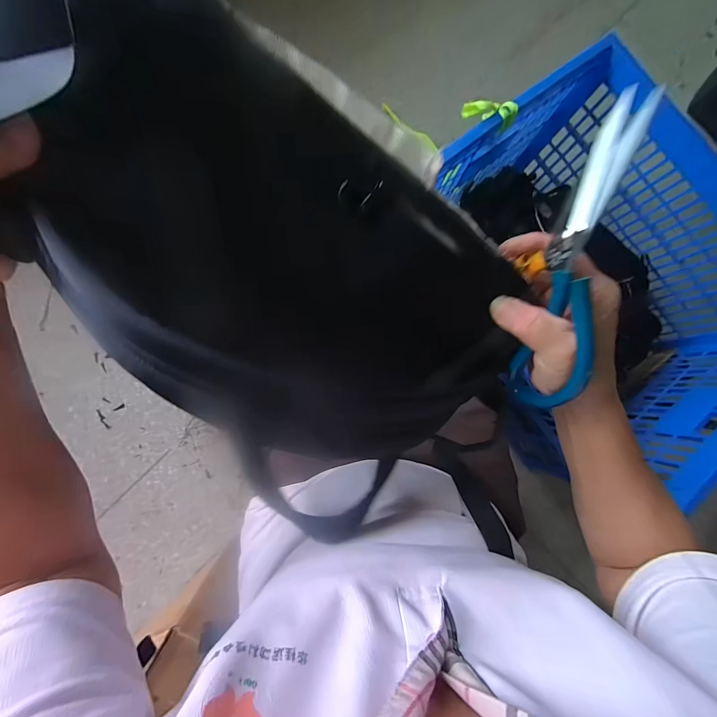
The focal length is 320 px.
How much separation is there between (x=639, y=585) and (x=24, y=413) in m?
0.446

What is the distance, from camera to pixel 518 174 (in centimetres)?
103.0

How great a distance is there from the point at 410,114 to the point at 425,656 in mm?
1563

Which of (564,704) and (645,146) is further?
(645,146)

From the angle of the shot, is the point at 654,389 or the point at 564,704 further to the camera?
the point at 654,389

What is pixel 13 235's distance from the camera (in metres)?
0.175

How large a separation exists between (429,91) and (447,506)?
4.759 feet

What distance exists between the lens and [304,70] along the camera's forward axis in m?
0.148

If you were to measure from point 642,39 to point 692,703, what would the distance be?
2132mm

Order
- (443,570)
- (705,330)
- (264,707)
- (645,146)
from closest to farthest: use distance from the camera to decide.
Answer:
(264,707), (443,570), (645,146), (705,330)

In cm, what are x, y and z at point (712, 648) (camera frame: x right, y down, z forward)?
(20.9, 17.1, 19.0)

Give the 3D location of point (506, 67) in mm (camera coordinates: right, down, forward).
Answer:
(564, -1106, 1222)

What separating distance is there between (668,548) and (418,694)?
251mm

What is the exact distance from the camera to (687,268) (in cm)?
85.7

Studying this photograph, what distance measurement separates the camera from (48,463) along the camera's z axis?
22.0 centimetres

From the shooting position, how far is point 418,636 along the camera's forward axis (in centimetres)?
20.1

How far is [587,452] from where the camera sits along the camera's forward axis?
0.260 metres

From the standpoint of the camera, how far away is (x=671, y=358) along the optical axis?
1007 millimetres

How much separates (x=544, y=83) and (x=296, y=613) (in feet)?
3.853

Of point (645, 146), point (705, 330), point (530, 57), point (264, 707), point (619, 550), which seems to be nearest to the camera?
point (264, 707)

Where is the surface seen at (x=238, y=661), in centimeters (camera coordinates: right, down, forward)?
(-6.4, 16.1, 17.1)

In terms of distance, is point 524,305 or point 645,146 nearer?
point 524,305

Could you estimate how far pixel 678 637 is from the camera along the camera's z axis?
0.202 meters
